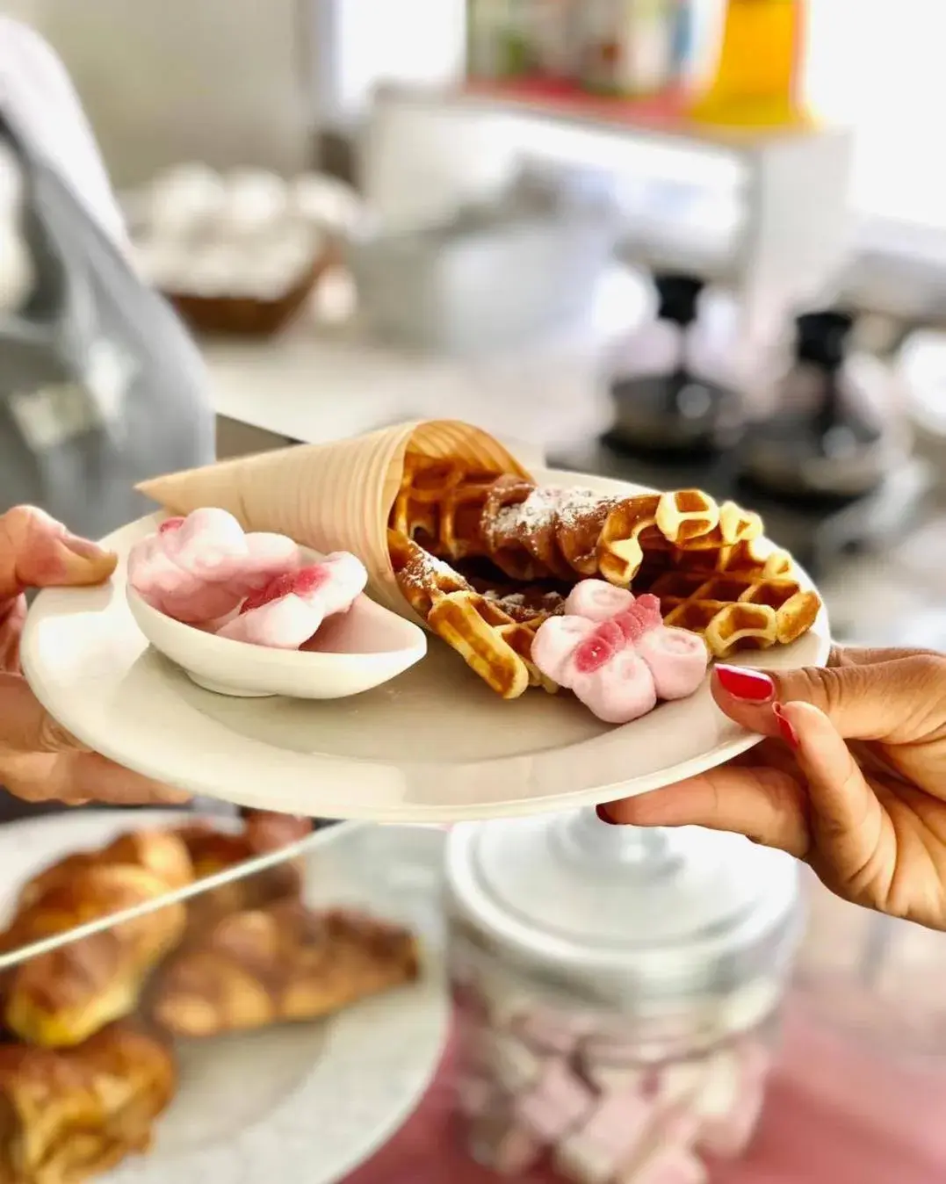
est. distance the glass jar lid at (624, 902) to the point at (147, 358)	32.6 centimeters
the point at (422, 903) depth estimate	80.1 centimeters
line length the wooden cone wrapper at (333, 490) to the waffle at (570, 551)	8.0 centimeters
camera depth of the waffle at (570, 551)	64.1 centimeters
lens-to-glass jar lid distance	76.3 centimeters
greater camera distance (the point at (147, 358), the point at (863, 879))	the point at (147, 358)
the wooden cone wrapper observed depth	65.3 centimeters
